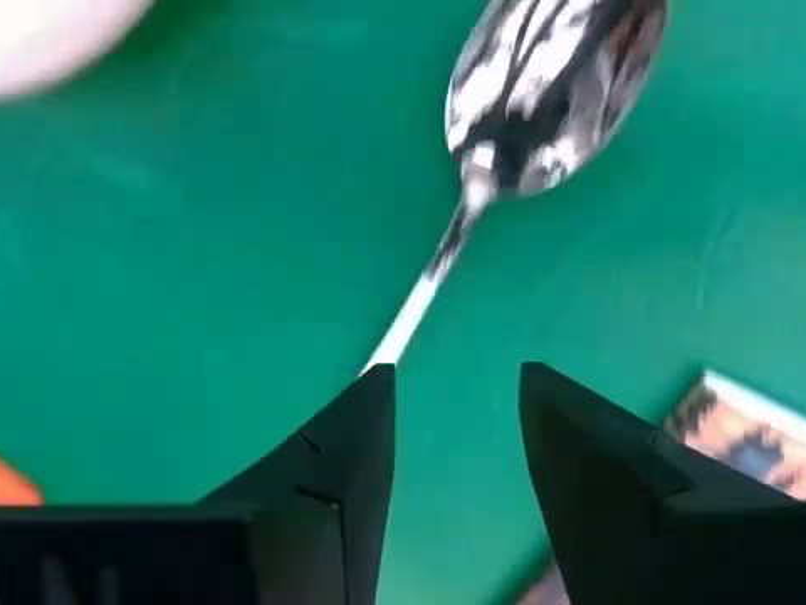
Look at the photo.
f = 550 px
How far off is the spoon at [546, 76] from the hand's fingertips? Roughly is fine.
7 cm
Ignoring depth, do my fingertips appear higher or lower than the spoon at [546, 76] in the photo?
lower
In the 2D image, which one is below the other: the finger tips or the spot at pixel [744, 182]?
the finger tips
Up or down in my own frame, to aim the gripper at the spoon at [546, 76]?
up
